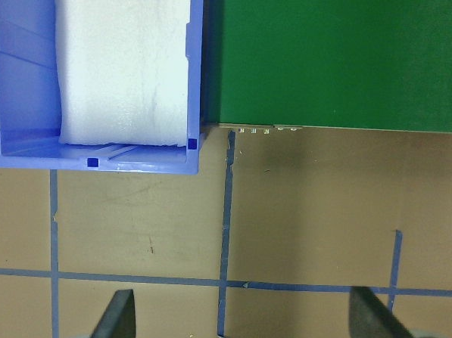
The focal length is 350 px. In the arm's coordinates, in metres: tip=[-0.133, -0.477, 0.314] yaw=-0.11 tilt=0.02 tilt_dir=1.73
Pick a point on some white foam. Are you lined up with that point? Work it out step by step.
White foam: at (123, 63)
Going straight down, the gripper lands at: (223, 190)
Error right in the image: about -0.119 m
Error up in the image: about 0.165 m
Image right, in the arm's axes = (cos(yaw), sin(yaw)) = (cos(-0.11), sin(-0.11)) = (0.994, -0.110)
Image up, in the arm's axes = (-sin(yaw), cos(yaw)) = (0.110, 0.994)
Move = error right * image right + error up * image up = -0.119 * (0.994, -0.110) + 0.165 * (0.110, 0.994) = (-0.100, 0.177) m
Target = tip + move = (-0.133, -0.477) + (-0.100, 0.177) = (-0.233, -0.300) m
Length of the move = sqrt((-0.100)^2 + 0.177^2) = 0.203 m
Lined up (within 0.02 m)? 0.203 >= 0.02, so no
